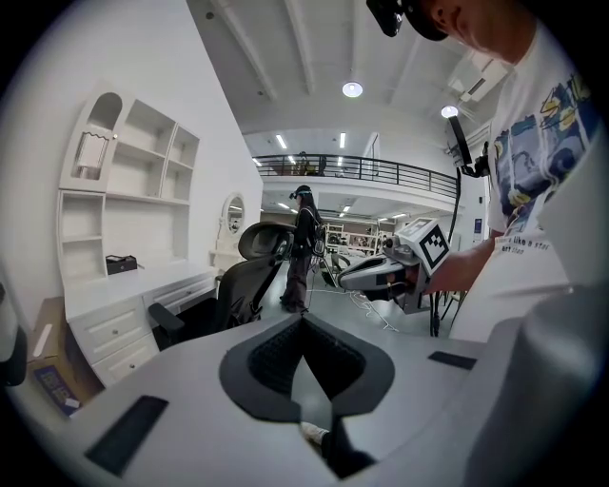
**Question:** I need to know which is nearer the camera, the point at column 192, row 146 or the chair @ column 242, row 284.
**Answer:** the chair @ column 242, row 284

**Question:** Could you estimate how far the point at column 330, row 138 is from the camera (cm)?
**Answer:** 535.4 cm

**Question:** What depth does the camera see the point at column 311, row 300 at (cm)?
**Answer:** 224.4 cm

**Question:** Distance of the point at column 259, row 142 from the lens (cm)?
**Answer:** 550.8 cm

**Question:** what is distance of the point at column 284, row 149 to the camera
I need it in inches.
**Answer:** 240.0 in

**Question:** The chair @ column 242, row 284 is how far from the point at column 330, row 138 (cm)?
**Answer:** 687.6 cm

